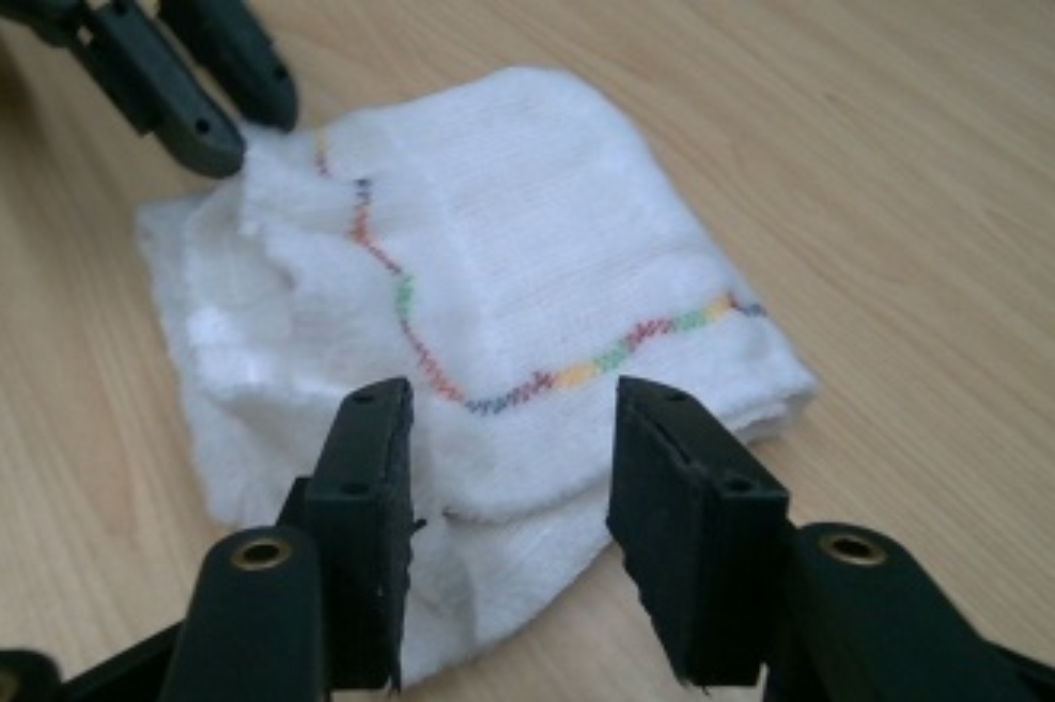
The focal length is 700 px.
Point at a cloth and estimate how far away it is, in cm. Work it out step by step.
Position in the image: (453, 242)
Edge pixels: (211, 506), (661, 177)
Size in pixels = √((661 - 211)² + (506 - 177)²) = 557 px
Actual size ≈ 13.9 cm
Distance = focal length · actual size / size in pixels = 700 · 13.9 / 557 = 17.5 cm
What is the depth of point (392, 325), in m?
0.147
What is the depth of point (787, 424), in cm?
17.5
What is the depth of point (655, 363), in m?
0.163
